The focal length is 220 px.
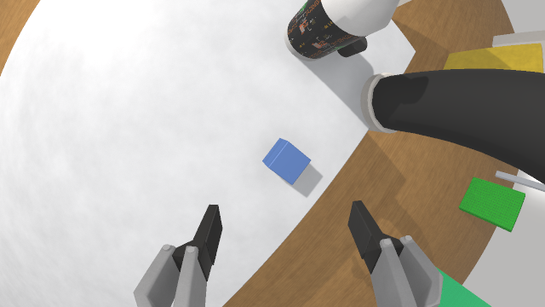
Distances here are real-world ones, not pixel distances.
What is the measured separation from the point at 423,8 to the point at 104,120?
80.18 inches

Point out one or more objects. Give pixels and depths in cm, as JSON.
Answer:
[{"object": "bottle", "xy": [335, 25], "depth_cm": 15.3}, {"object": "block", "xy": [286, 160], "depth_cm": 23.8}, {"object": "cylinder", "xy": [353, 48], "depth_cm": 23.4}]

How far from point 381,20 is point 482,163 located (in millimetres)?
2808

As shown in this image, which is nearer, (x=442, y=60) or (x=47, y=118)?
(x=47, y=118)

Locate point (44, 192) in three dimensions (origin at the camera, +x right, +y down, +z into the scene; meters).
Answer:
(-0.344, 0.059, 0.198)

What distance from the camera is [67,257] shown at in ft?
0.72

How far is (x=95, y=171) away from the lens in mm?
220

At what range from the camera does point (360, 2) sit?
121 millimetres

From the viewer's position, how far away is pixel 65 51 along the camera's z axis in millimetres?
178

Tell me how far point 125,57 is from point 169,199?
186 millimetres

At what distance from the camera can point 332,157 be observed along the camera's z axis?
0.29 m

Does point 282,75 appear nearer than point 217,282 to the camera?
Yes

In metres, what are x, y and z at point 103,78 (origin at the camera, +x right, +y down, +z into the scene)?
(-0.209, -0.092, 0.204)

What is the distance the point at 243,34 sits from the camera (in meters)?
0.24

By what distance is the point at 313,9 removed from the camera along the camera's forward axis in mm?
161

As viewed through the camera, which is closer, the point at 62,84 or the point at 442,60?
the point at 62,84

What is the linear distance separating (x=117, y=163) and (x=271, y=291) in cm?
137.0

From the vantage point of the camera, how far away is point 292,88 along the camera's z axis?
263 mm
